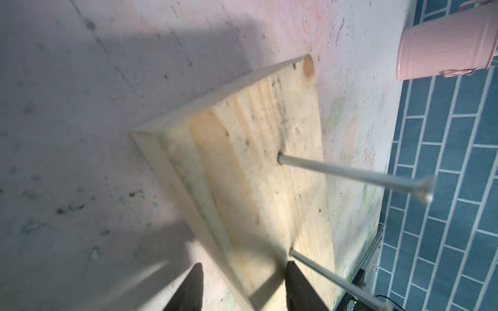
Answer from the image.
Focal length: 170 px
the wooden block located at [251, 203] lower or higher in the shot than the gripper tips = Higher.
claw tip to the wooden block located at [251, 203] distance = 0.05 metres.
